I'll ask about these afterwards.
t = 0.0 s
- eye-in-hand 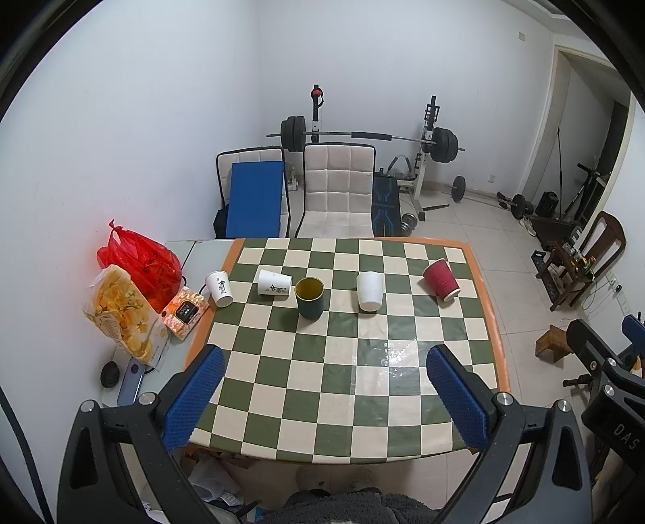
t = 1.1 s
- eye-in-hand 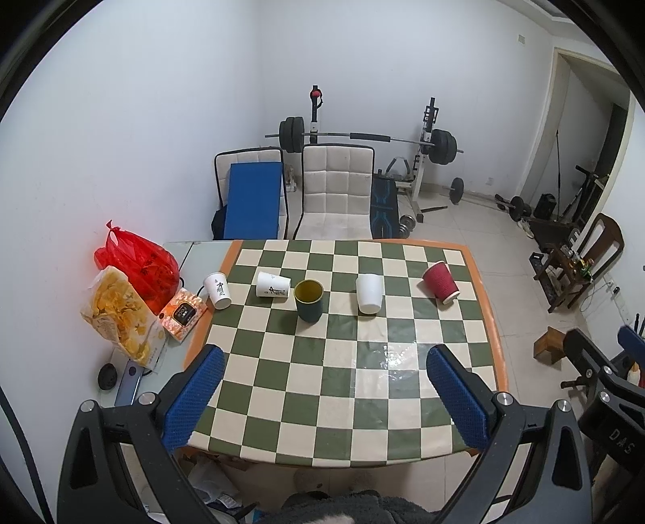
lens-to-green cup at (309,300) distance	62 cm
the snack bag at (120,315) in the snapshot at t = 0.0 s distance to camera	41 cm
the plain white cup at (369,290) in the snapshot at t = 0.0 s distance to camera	63 cm
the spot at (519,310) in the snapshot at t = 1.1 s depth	148 cm
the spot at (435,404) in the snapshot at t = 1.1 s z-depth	49 cm
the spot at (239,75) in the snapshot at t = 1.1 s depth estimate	123 cm
